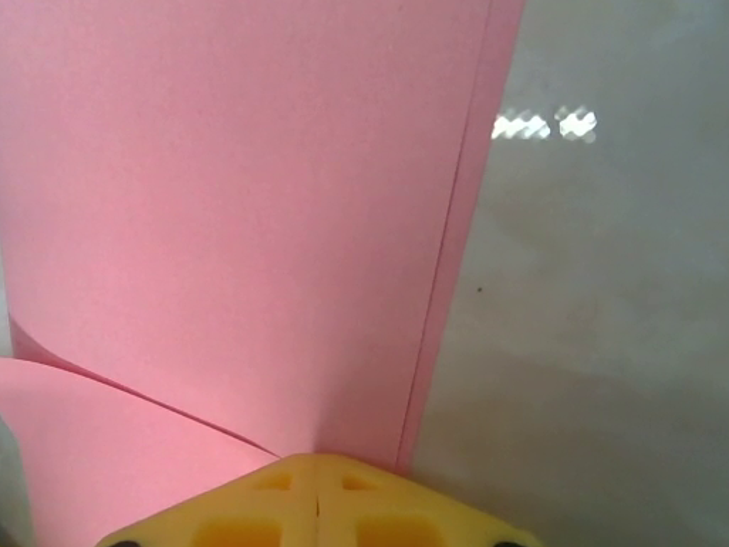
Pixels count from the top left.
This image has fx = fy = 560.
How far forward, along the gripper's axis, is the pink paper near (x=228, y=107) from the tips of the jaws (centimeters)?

1.3 cm

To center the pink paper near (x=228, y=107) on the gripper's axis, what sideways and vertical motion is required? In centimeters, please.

Left 1.3 cm and up 5.9 cm

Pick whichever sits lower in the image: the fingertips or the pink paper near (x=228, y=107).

The fingertips

